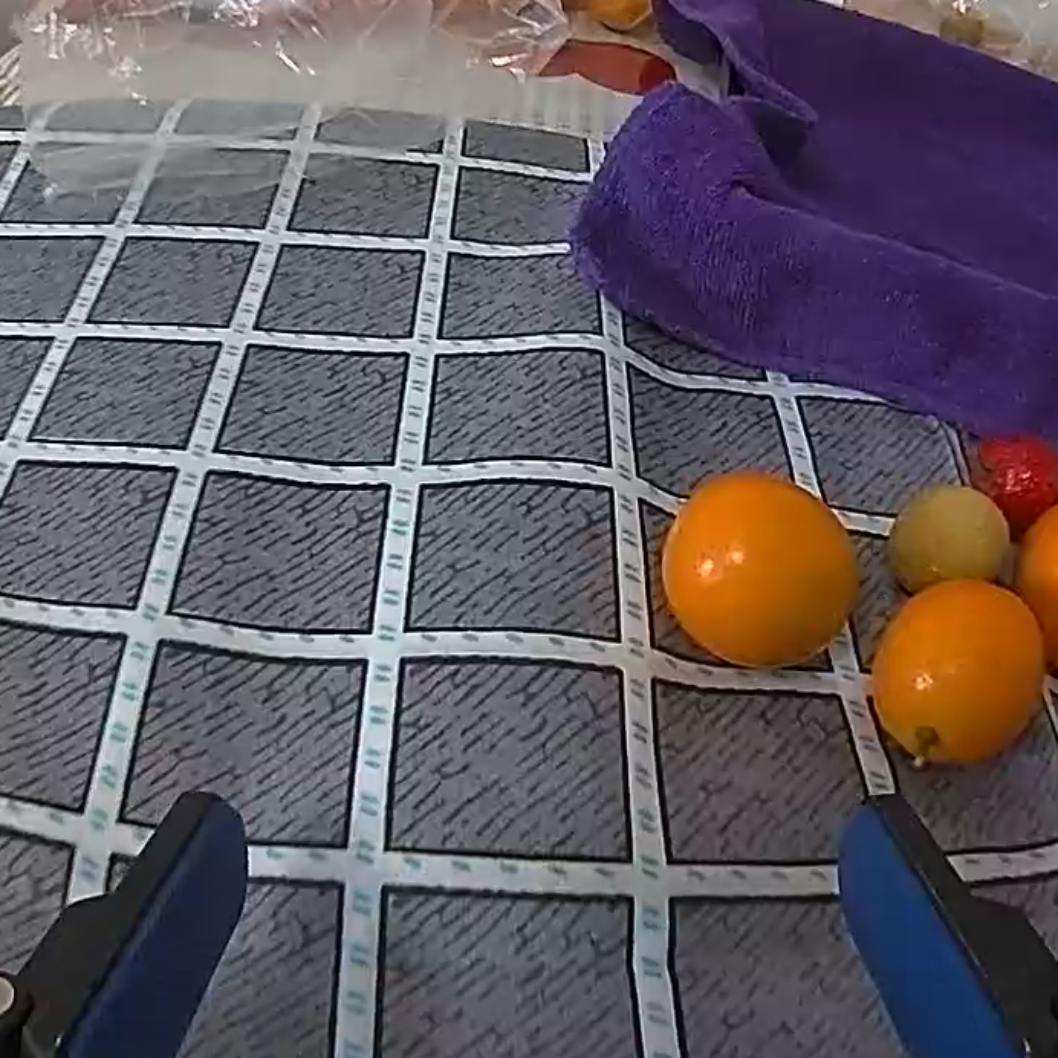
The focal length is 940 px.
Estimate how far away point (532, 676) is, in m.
0.16
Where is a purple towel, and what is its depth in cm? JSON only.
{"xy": [905, 217], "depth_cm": 27.1}
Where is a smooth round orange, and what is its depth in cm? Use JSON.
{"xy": [760, 569], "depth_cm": 15.0}
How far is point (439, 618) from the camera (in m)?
0.16
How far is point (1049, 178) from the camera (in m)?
0.32
